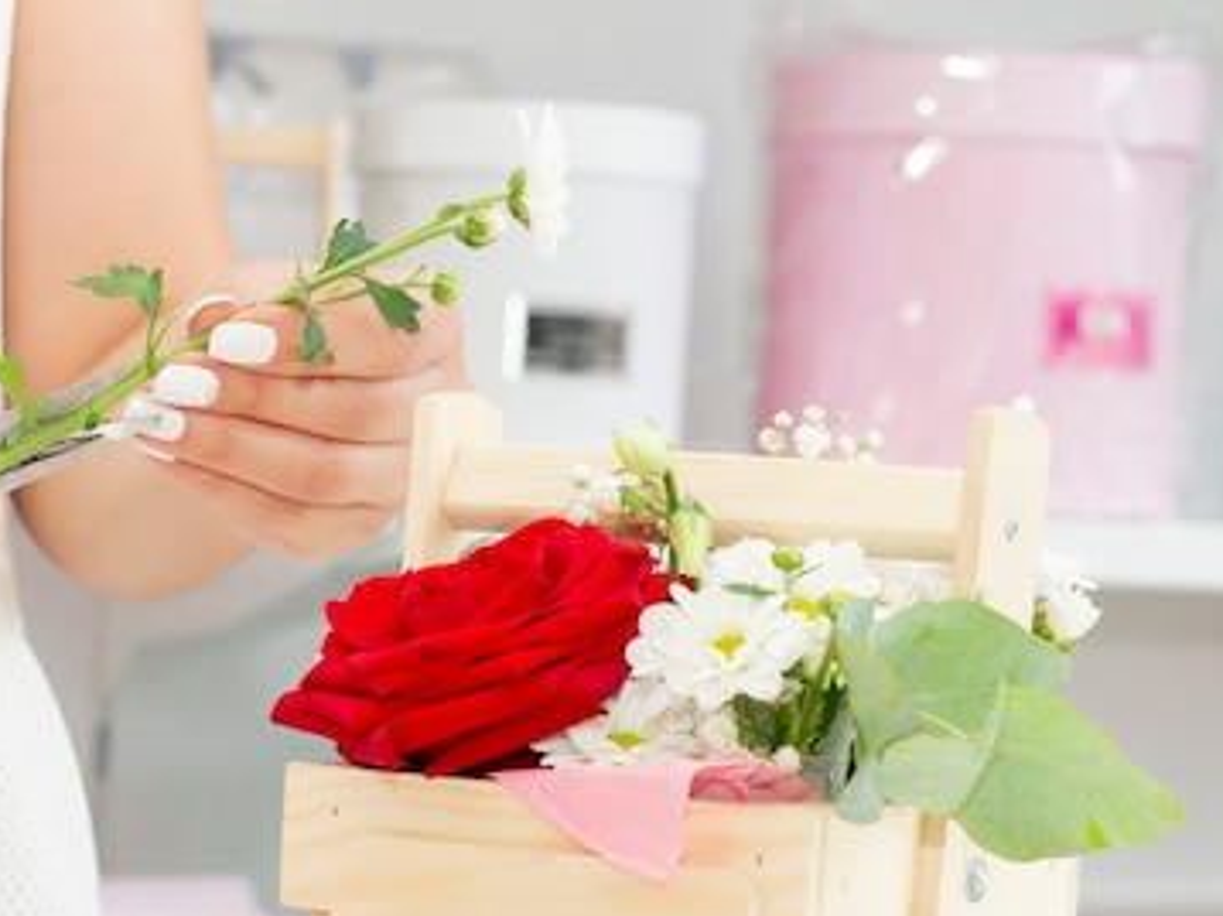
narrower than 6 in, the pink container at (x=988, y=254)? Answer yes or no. No
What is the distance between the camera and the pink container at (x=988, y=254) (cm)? The camera is 229 cm from the pink container at (x=988, y=254).
